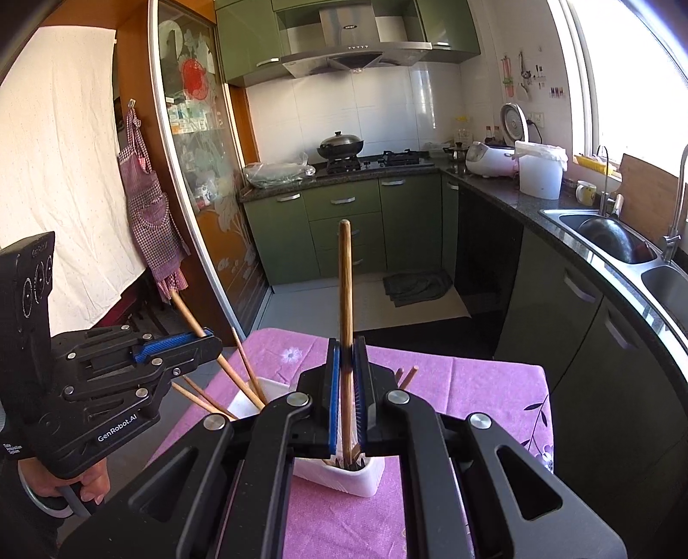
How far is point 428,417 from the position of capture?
68mm

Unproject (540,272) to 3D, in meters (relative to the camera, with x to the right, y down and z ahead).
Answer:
(0.616, -0.036, 0.653)

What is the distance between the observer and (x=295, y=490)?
266mm

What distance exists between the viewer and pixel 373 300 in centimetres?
175.9

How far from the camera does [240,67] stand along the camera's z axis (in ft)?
3.94

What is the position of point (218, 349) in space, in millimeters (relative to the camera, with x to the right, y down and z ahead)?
(-84, 45, 163)

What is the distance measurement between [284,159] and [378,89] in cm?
93.5

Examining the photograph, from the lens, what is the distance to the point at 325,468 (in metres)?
0.17

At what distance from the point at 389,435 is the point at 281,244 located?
1.77 metres

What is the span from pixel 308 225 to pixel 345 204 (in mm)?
276

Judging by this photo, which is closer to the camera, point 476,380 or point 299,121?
point 476,380

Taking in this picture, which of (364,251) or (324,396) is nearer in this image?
(324,396)

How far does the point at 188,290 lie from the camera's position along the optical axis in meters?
1.32

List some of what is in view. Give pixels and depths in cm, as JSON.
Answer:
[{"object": "purple cloth", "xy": [473, 387], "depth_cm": 35.4}, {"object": "dark mat", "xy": [419, 288], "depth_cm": 174.9}]

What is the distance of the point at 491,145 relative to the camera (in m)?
1.03

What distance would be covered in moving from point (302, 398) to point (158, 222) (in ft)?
4.27

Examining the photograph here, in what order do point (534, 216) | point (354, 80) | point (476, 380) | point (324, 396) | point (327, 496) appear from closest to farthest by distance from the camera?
point (324, 396), point (327, 496), point (476, 380), point (534, 216), point (354, 80)

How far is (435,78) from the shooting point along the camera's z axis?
1.52 metres
